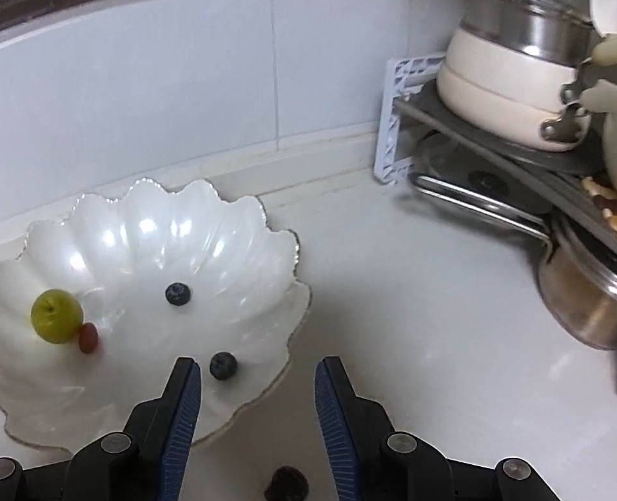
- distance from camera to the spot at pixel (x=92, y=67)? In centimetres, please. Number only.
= 30.3
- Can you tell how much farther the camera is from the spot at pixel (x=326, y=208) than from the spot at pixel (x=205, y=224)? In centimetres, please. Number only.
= 9.3
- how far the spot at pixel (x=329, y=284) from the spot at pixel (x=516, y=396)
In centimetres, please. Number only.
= 20.2
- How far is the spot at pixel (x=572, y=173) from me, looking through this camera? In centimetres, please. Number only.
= 30.4
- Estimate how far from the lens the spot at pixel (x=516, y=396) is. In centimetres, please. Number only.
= 28.9
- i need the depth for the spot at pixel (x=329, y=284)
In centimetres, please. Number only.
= 37.5
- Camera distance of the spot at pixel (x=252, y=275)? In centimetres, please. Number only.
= 33.5
